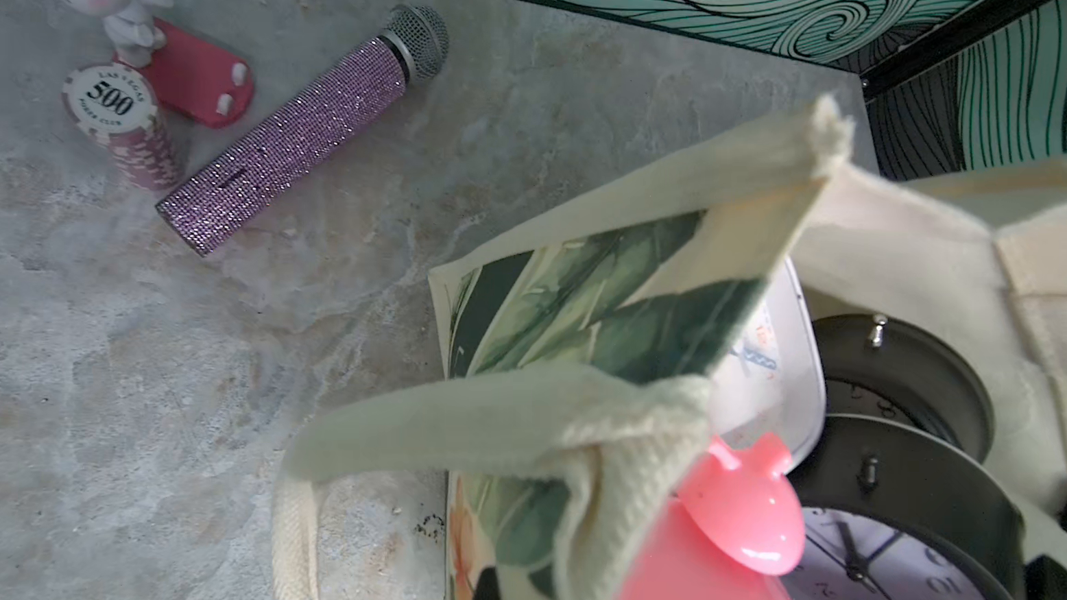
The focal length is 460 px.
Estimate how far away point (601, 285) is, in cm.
10.8
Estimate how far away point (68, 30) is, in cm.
29.4
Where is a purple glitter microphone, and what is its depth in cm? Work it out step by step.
Pixel: (341, 102)
Opposite edges: (179, 234), (441, 20)
Size in pixels = √((441 - 179)² + (234 - 20)²) = 338 px
Real size ≈ 23.1 cm
Depth = focal length · real size / size in pixels = 460 · 23.1 / 338 = 31.4 cm
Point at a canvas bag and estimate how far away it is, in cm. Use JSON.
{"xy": [1004, 256], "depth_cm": 15.1}
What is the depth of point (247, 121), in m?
0.324
